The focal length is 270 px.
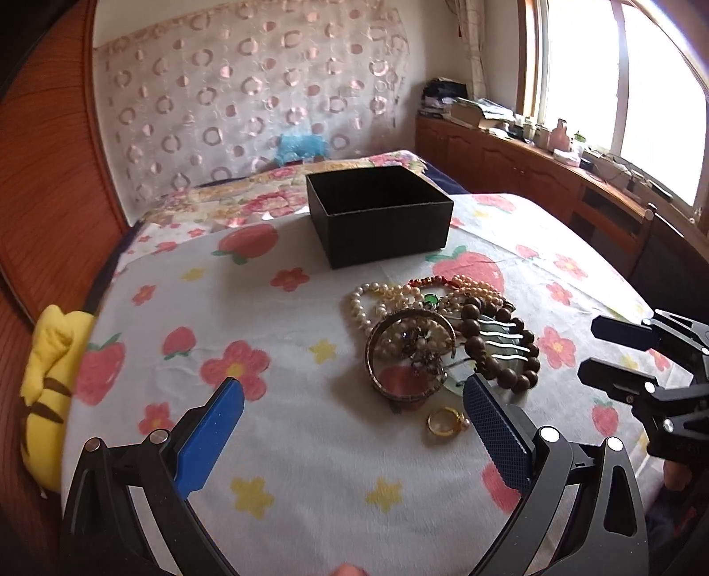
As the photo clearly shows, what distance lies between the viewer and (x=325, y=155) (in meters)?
1.80

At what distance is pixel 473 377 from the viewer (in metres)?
0.10

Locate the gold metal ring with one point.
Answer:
(445, 421)

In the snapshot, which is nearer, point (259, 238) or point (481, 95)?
point (259, 238)

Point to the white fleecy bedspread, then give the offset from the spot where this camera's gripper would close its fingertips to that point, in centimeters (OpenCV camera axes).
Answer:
(309, 443), offset (-2.6, 4.8, 1.2)

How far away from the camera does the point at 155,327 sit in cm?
20.6

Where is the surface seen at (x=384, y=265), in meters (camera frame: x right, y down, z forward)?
(0.029, -0.035, 0.261)

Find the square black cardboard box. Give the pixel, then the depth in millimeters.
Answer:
(380, 217), 232 millimeters

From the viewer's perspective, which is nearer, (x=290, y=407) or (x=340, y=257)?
(x=290, y=407)

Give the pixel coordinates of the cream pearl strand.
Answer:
[367, 305]

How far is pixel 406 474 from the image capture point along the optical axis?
0.13m

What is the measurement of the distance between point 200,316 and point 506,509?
272 mm

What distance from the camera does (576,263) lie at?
10.63 inches

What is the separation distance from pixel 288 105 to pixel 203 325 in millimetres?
1997

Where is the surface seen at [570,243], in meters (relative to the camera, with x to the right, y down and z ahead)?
(0.324, -0.087, 0.306)

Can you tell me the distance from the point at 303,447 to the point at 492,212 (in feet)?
1.27

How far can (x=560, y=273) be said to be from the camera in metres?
0.25

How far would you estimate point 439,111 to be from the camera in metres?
1.67

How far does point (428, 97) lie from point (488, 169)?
905mm

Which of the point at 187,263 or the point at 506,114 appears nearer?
the point at 187,263

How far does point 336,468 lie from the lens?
0.13m
